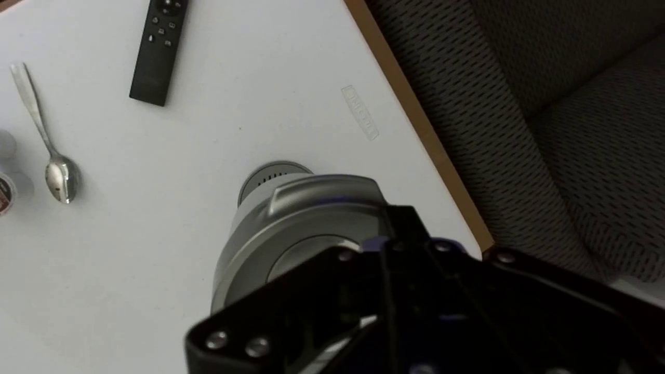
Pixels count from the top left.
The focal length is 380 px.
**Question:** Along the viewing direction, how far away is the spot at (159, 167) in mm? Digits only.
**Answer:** 470

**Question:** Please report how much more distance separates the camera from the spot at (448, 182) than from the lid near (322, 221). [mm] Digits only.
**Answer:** 389

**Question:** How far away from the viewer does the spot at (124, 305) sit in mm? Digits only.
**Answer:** 490

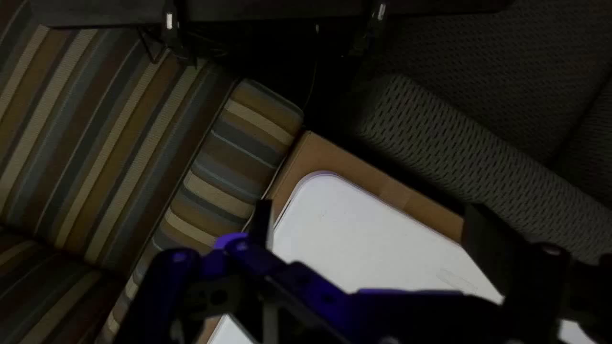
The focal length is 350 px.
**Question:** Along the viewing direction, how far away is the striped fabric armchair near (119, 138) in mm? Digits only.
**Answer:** 726

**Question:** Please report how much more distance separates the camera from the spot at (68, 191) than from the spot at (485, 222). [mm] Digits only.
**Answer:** 590

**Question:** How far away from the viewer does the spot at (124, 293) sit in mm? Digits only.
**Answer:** 595

